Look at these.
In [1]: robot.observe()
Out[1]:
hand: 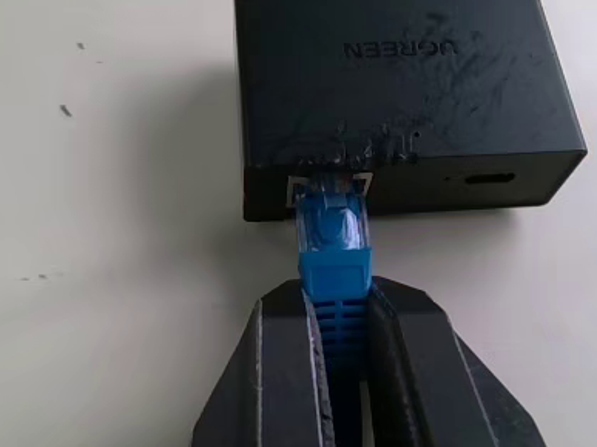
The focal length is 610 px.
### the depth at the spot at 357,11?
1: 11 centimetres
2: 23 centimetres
1

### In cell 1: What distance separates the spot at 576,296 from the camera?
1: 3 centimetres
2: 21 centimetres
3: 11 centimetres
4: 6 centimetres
3

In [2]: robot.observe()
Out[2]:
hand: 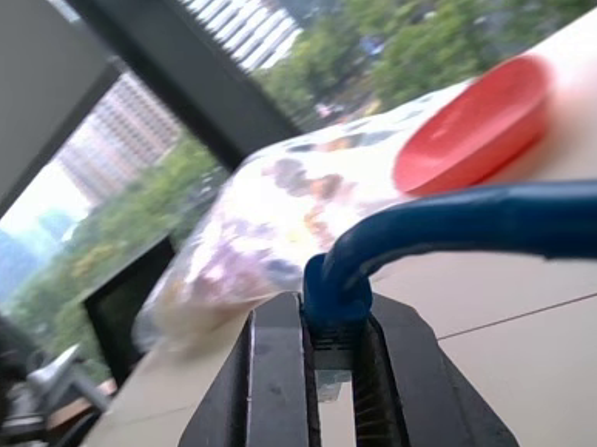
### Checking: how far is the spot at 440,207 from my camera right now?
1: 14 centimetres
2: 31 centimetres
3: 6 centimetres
3

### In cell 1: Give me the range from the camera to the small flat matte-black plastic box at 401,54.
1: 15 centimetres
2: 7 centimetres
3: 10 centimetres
3

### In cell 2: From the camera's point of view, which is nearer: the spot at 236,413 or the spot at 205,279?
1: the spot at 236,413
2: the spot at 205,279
1

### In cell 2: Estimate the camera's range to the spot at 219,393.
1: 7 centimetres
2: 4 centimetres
1

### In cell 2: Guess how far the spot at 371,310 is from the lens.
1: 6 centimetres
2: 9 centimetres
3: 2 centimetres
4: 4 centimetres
2

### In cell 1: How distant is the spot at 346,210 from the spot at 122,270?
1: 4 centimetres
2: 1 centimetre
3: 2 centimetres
1

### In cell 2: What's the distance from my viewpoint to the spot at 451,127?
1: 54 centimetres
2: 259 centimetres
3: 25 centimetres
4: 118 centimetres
1

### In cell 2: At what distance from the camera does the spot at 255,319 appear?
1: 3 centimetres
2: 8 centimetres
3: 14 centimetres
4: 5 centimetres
2

